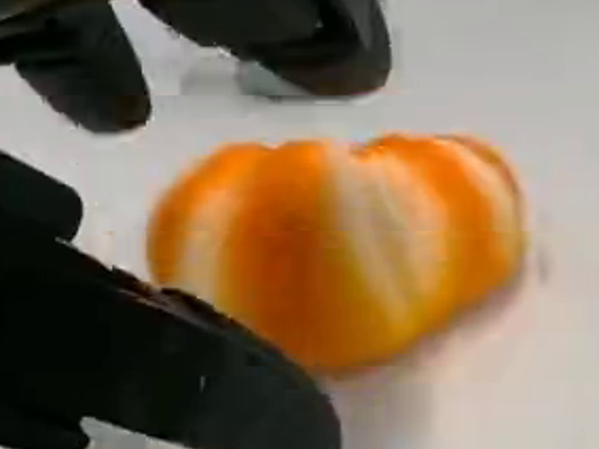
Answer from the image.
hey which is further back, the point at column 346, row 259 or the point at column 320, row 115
the point at column 320, row 115
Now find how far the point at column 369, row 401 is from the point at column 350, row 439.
around 12 millimeters
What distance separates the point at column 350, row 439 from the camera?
around 195 millimeters
